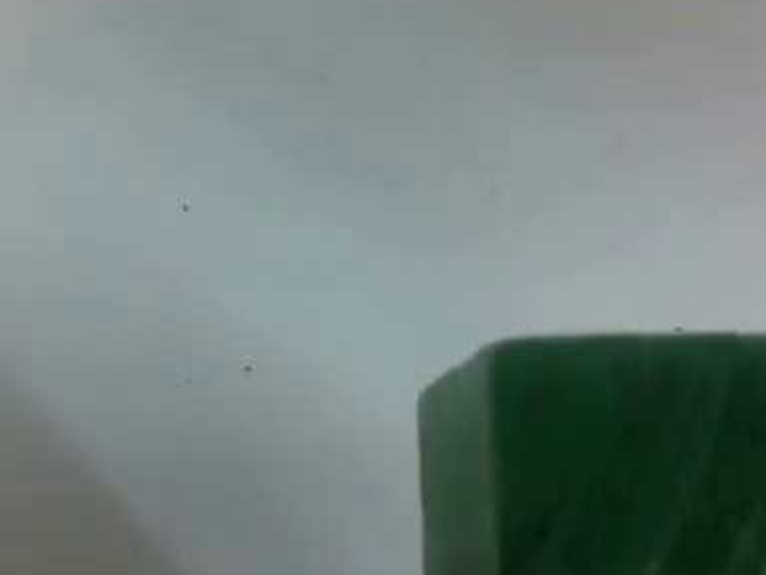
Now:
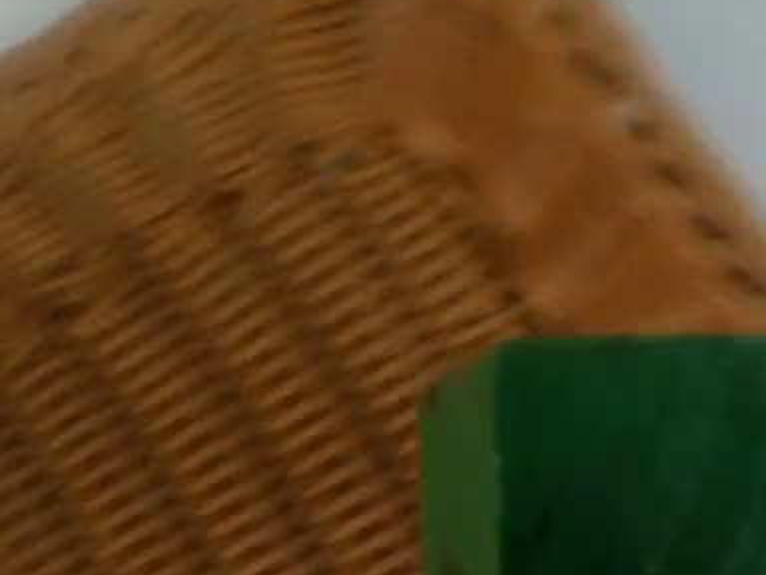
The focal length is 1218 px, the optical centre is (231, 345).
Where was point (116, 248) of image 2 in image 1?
out of view
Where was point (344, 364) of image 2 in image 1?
out of view
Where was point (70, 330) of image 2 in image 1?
out of view
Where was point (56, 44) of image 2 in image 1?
out of view
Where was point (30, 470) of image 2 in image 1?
out of view
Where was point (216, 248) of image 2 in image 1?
out of view
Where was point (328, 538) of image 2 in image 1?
out of view
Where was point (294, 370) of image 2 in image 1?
out of view
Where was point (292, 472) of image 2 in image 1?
out of view
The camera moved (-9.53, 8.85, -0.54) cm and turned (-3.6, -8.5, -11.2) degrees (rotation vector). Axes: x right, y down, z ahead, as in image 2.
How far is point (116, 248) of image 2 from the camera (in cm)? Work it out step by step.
Match in image 1: out of view, so can't triangulate
Depth ≈ 28.1 cm
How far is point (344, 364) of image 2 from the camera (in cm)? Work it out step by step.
Match in image 1: out of view, so can't triangulate
Depth ≈ 27.3 cm
